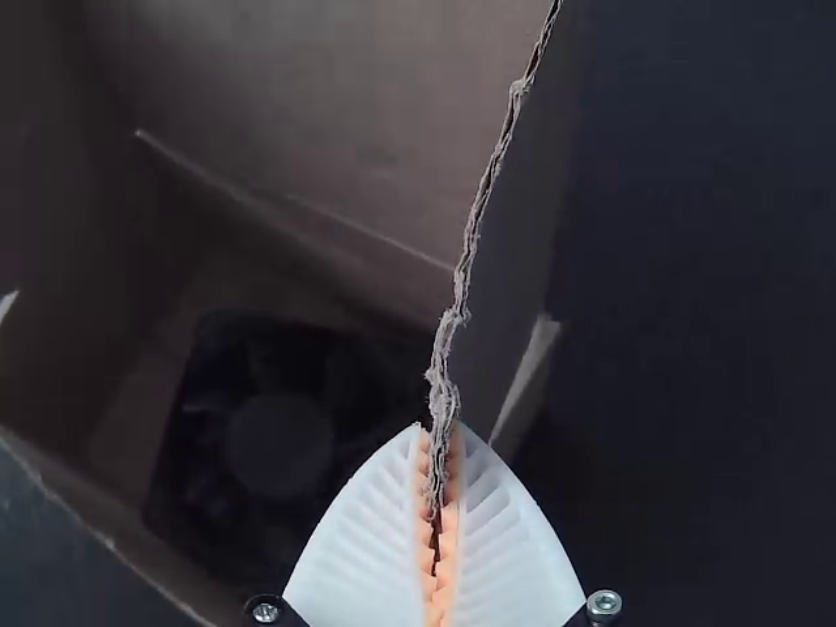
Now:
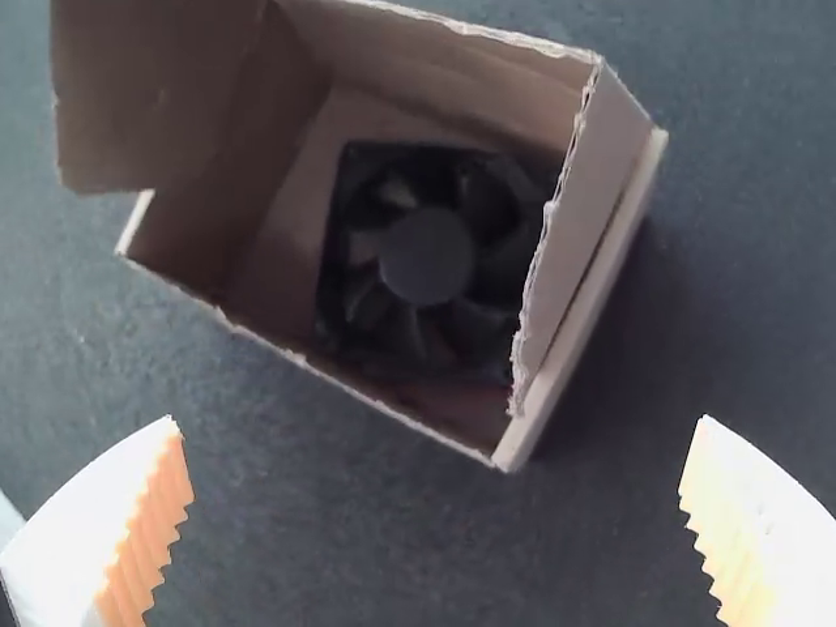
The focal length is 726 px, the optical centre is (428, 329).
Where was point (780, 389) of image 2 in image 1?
[718, 535]
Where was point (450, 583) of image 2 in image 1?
out of view
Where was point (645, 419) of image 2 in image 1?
hidden
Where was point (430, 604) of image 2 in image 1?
out of view
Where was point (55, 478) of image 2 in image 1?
out of view
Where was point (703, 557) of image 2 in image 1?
out of view
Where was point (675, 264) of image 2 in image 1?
[587, 410]
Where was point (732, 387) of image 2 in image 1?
[659, 540]
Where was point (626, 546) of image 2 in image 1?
out of view
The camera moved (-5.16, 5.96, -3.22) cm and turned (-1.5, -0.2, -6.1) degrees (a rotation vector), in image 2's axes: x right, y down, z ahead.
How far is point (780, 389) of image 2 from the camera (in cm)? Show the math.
Same point in image 1: (718, 535)
Lens distortion: too large to triangulate
Estimated depth ~ 28.8 cm
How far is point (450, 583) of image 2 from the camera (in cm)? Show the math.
Same point in image 1: out of view, so can't triangulate
Estimated depth ~ 30.6 cm
